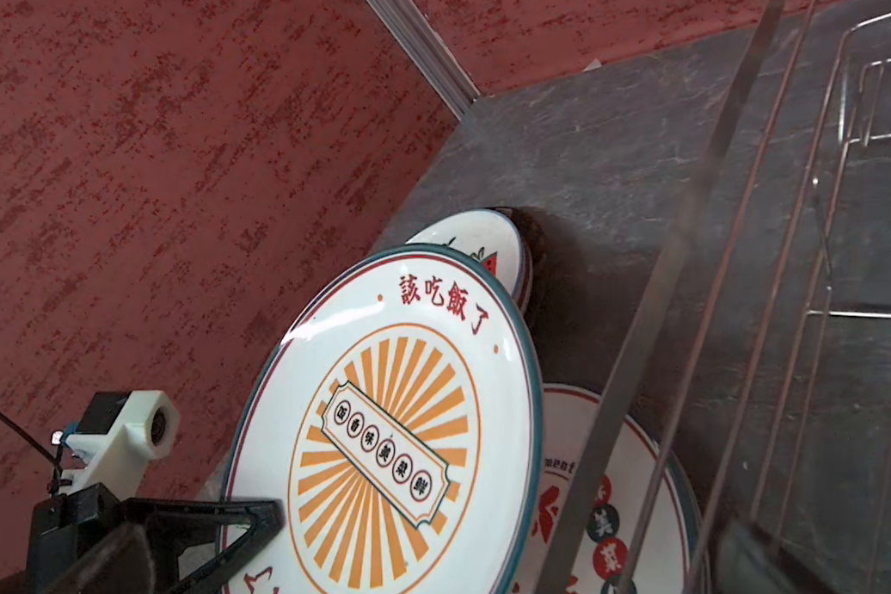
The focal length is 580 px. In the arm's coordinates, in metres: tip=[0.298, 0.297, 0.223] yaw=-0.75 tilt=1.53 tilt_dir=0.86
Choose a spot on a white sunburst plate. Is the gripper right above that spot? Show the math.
White sunburst plate: at (392, 421)
Spot straight below the gripper: below the picture
Error right in the picture ≈ -0.096 m
Error up in the picture ≈ 0.151 m
Picture right, in the arm's axes = (cos(yaw), sin(yaw)) = (cos(-0.75), sin(-0.75)) = (0.732, -0.682)
Picture up, in the arm's axes = (-sin(yaw), cos(yaw)) = (0.682, 0.732)
Move = error right × picture right + error up × picture up = -0.096 × (0.732, -0.682) + 0.151 × (0.682, 0.732) = (0.033, 0.176) m
Goal = tip + move = (0.298, 0.297) + (0.033, 0.176) = (0.331, 0.473) m
Distance to move = √(0.033² + 0.176²) = 0.179 m
Lined up (within 0.02 m)? 0.179 ≥ 0.02, so no
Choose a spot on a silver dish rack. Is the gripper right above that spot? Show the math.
Silver dish rack: at (851, 159)
Spot straight below the gripper: below the picture
Error right in the picture ≈ 0.168 m
Error up in the picture ≈ 0.262 m
Picture right, in the arm's axes = (cos(yaw), sin(yaw)) = (cos(-0.75), sin(-0.75)) = (0.732, -0.682)
Picture up, in the arm's axes = (-sin(yaw), cos(yaw)) = (0.682, 0.732)
Move = error right × picture right + error up × picture up = 0.168 × (0.732, -0.682) + 0.262 × (0.682, 0.732) = (0.302, 0.077) m
Goal = tip + move = (0.298, 0.297) + (0.302, 0.077) = (0.600, 0.374) m
Distance to move = √(0.302² + 0.077²) = 0.312 m
Lined up (within 0.02 m)? 0.312 ≥ 0.02, so no
